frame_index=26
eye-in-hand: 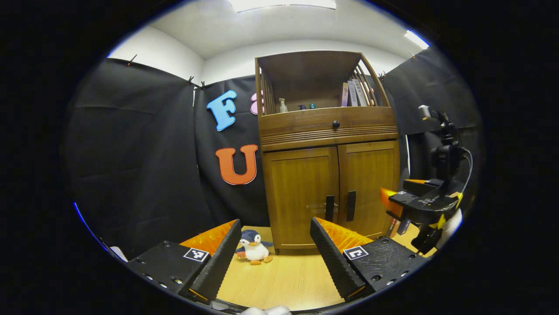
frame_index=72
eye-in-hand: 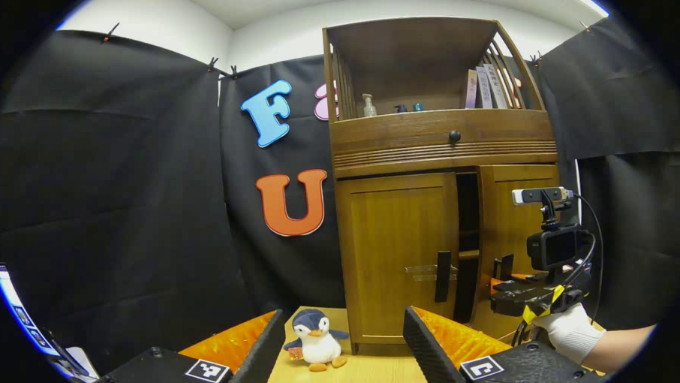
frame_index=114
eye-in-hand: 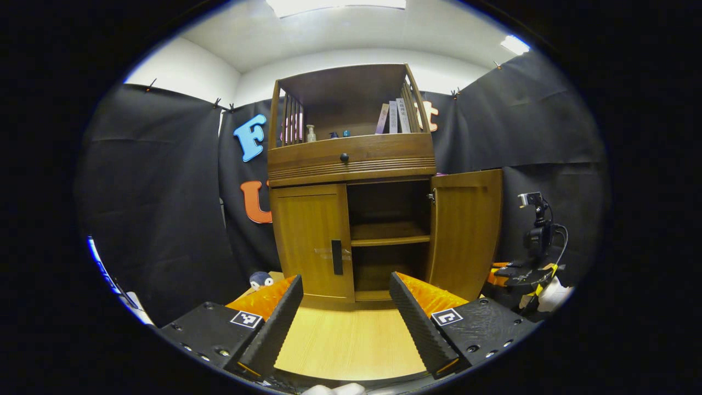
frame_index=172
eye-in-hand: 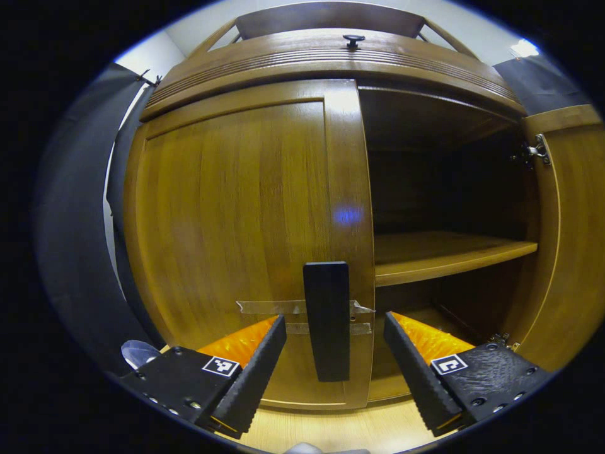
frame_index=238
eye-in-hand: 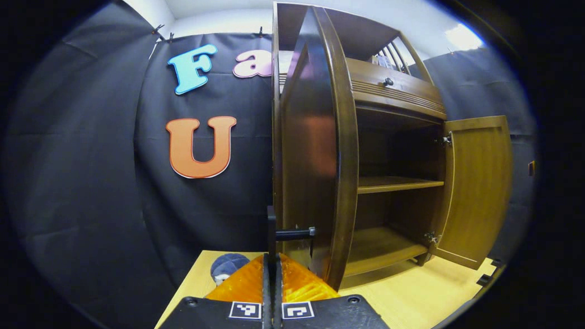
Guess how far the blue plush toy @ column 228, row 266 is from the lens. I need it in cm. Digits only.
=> 27.1
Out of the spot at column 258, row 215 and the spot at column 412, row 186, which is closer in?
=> spot at column 412, row 186
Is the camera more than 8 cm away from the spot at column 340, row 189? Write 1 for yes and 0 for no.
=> 1
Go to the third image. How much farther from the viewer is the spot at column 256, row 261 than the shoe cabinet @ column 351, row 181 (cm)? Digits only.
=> 49.9
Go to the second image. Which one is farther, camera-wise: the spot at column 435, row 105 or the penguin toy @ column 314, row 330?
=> spot at column 435, row 105
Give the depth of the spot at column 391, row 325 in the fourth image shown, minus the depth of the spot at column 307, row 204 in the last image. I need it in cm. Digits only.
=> -10.0
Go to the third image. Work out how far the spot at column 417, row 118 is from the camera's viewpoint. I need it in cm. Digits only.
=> 55.4
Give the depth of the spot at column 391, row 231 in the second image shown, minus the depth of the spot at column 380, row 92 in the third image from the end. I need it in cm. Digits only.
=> -19.0
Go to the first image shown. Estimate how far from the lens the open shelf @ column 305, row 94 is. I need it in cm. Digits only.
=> 78.5
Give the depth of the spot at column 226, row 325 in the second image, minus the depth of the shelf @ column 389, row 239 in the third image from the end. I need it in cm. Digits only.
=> 24.1
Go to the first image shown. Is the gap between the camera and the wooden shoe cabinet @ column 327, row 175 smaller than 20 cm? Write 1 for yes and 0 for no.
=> 0
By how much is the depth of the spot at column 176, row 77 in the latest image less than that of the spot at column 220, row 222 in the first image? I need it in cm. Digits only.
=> 31.7
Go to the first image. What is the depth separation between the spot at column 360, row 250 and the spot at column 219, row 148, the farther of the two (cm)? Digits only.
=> 86.4
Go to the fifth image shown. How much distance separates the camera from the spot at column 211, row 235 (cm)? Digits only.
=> 68.3
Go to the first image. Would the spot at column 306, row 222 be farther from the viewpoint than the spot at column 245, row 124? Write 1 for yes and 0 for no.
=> 0
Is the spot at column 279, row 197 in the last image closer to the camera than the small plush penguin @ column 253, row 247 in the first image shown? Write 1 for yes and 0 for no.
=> 1
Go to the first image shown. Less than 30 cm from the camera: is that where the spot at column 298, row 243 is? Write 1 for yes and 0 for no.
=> 0
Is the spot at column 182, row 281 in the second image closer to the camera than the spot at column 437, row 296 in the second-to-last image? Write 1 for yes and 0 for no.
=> 0
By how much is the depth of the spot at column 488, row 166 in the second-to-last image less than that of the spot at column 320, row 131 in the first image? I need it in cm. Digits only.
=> 22.8
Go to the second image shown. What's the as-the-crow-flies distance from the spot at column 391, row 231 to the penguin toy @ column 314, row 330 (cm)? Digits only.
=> 33.8
